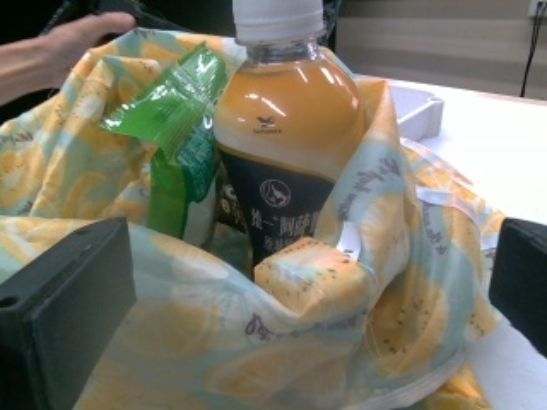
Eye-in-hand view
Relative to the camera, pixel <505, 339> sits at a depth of 18.8 centimetres.
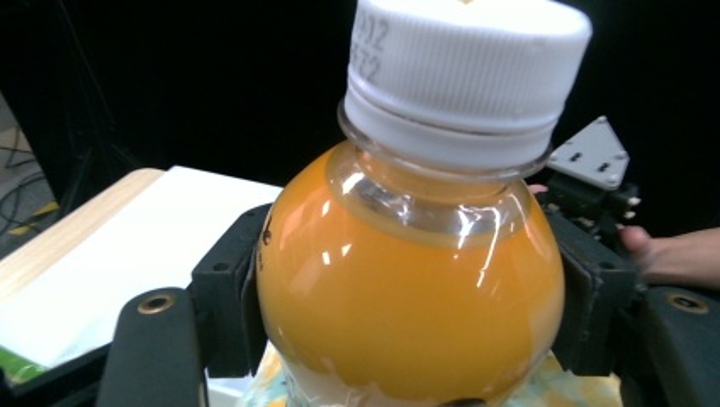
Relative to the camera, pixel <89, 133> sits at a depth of 125.1 centimetres.
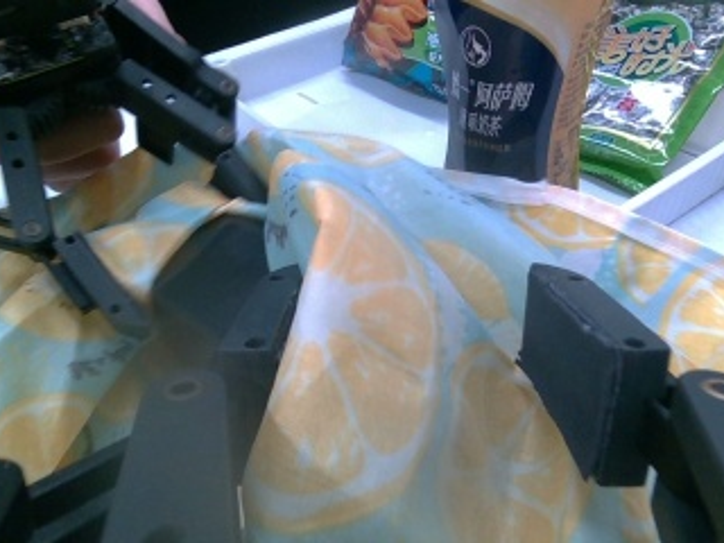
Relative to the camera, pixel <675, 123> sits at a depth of 23.7 centimetres.
